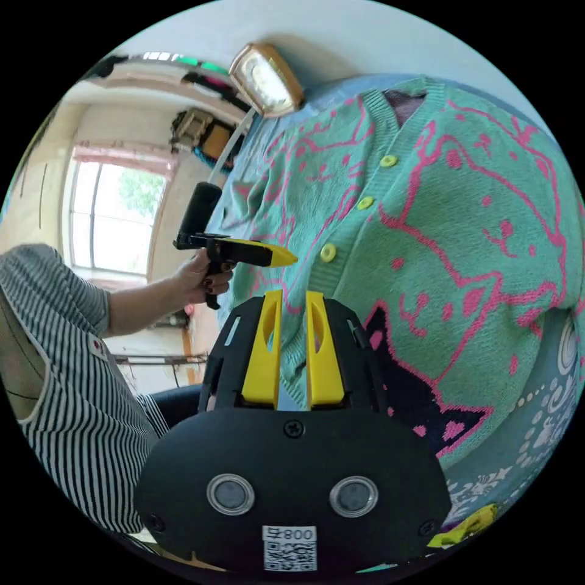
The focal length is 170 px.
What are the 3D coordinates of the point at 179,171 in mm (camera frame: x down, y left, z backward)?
(-2261, 2078, -2153)

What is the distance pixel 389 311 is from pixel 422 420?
0.509ft

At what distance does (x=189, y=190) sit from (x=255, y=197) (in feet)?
10.594

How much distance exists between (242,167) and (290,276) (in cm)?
86.4

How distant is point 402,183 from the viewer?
0.562 feet

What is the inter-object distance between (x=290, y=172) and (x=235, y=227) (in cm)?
38.8

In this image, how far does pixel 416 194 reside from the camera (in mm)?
160

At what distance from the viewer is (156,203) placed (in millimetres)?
2392

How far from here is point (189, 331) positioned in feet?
12.890

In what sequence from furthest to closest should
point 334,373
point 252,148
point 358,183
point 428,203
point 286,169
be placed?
point 252,148 > point 286,169 > point 358,183 > point 428,203 > point 334,373

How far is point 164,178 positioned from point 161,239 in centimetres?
127.8

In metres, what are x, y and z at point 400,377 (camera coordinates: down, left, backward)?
(0.100, -0.132, -0.177)

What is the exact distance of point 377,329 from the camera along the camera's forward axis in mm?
205

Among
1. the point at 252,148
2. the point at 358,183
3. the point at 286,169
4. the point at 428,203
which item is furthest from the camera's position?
the point at 252,148

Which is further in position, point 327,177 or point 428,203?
point 327,177

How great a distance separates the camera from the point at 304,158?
0.336 m

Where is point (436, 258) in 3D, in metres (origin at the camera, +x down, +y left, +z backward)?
(-0.045, -0.164, -0.154)

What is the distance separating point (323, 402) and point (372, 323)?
17.6cm

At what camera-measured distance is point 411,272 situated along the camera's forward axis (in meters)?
0.178

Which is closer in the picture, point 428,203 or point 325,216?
point 428,203

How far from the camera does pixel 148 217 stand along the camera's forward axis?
2516 mm

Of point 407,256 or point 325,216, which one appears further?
point 325,216

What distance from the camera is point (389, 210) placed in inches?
7.45
